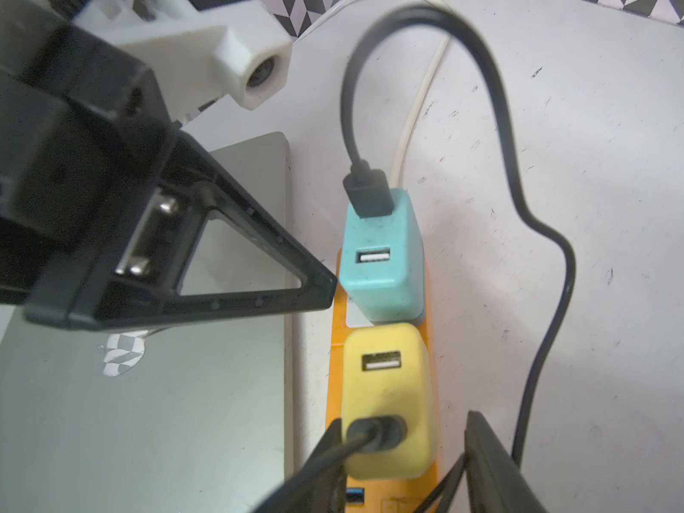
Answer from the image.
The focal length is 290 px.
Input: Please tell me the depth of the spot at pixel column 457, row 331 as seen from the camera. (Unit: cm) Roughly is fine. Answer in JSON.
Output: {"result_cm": 15}
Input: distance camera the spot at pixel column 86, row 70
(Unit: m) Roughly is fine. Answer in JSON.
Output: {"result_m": 0.08}
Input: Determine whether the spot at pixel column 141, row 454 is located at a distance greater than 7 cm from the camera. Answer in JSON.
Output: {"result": true}
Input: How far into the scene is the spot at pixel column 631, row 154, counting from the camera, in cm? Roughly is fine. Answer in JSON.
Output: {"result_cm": 17}
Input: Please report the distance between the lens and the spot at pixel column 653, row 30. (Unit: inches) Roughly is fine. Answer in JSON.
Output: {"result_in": 9}
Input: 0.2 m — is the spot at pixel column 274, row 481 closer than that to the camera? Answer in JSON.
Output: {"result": true}
